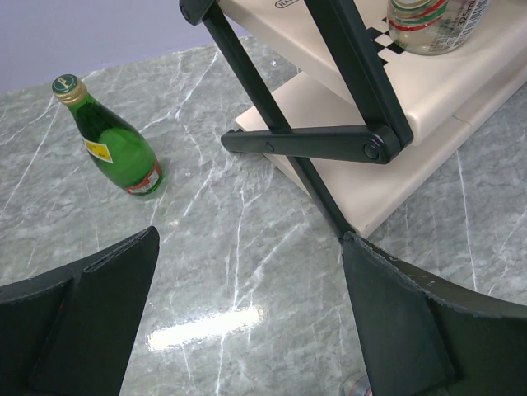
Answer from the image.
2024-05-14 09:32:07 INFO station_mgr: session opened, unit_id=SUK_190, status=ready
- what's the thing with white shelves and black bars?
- a small shelf rack
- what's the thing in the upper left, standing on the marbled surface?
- a green glass bottle
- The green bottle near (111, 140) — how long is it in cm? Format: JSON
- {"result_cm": 18.1}
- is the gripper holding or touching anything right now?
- no, nothing
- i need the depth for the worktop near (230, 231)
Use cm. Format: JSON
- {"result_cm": 42.7}
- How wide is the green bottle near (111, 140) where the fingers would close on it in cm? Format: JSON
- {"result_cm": 5.4}
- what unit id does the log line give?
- the log line gives the unit id as SUK_190.
